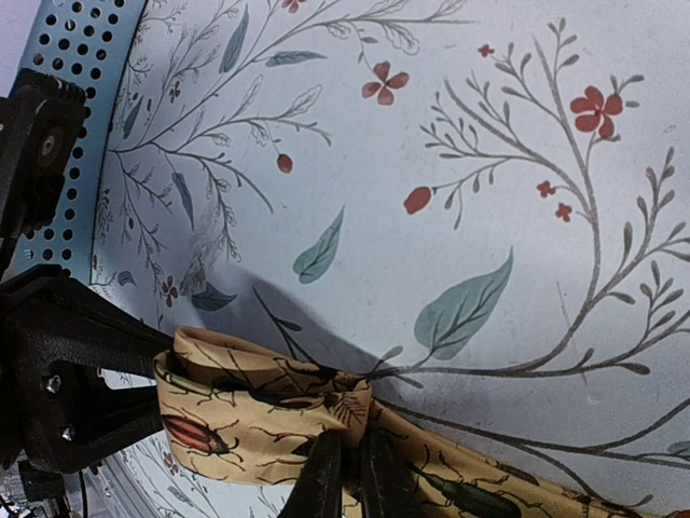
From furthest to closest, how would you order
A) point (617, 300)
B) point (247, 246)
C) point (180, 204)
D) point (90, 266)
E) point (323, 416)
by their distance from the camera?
point (90, 266) → point (180, 204) → point (247, 246) → point (323, 416) → point (617, 300)

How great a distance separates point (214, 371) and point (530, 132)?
0.10 m

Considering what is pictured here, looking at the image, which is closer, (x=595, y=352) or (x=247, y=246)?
(x=595, y=352)

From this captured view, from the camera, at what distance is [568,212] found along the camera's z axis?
71 mm

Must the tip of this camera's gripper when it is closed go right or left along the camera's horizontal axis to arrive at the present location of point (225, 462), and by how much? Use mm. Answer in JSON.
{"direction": "left", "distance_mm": 37}

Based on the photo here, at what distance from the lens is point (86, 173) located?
218mm

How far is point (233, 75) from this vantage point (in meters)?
0.14

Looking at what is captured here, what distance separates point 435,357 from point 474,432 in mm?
22

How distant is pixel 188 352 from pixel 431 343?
0.07m

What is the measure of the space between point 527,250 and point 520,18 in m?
0.06

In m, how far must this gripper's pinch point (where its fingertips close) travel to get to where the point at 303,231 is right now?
0.07

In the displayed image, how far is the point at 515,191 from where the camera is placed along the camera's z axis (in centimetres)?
7.8

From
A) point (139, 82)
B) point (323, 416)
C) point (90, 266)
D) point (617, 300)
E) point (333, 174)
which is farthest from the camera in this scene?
point (90, 266)

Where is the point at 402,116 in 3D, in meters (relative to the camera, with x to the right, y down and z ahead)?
(0.015, -0.038, 0.094)

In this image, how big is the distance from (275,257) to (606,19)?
0.12 meters

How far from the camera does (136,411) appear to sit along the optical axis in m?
0.12

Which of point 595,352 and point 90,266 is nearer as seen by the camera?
point 595,352

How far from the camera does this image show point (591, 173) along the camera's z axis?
6.7 cm

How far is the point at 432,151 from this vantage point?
0.09 metres

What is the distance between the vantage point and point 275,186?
0.12 metres

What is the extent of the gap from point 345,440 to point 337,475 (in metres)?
0.01

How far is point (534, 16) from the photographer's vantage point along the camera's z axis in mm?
72

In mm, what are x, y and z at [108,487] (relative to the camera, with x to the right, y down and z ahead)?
(-232, 225, 257)

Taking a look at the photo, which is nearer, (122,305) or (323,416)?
(323,416)

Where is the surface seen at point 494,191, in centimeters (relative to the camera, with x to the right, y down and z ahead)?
(3.4, -1.5, 8.1)

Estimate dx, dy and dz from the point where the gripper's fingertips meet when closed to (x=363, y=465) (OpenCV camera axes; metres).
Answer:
(0.003, -0.004, -0.017)

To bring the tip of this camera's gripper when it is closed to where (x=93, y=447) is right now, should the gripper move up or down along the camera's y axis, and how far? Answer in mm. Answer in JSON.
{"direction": "down", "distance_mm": 18}
